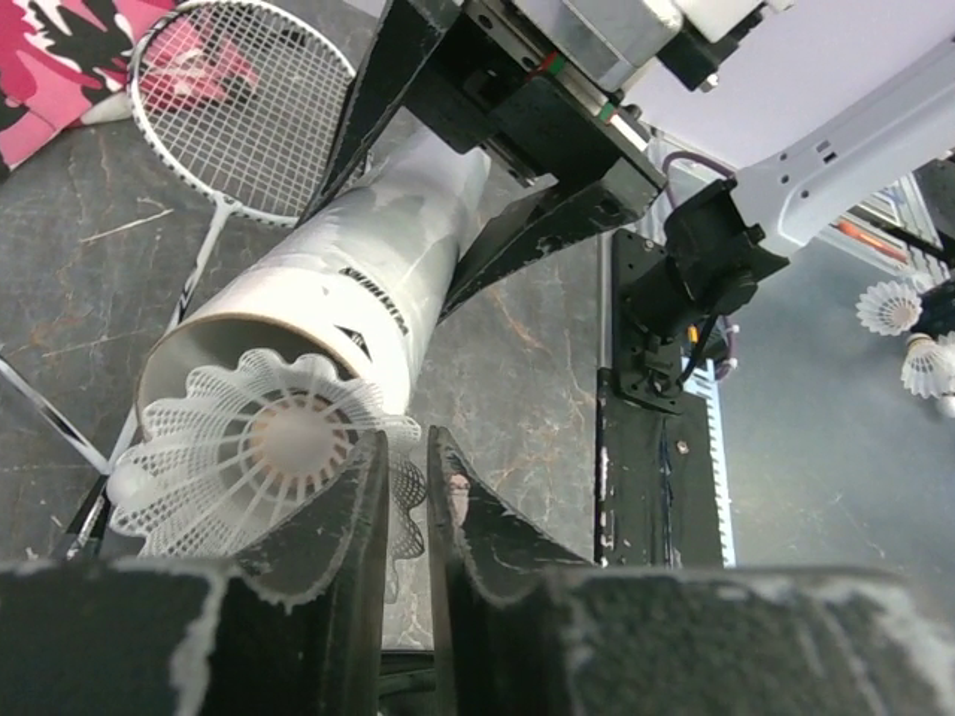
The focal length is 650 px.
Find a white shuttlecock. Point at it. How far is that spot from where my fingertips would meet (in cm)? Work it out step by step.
Where the fingertips would meet: pixel (406, 440), depth ≈ 14.9 cm
White shuttlecock: pixel (890, 306), depth ≈ 76.4 cm
Forward = object depth - fingertip depth = 76.4 - 14.9 = 61.5 cm
Right of the fingertips ≈ 57.0 cm
Down from the fingertips ≈ -8.2 cm
Straight-line distance = √(forward² + right² + down²) = √(61.5² + 57.0² + (-8.2)²) = 84.3 cm
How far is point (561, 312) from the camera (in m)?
0.580
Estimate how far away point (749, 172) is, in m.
0.484
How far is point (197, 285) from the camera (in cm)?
45.2
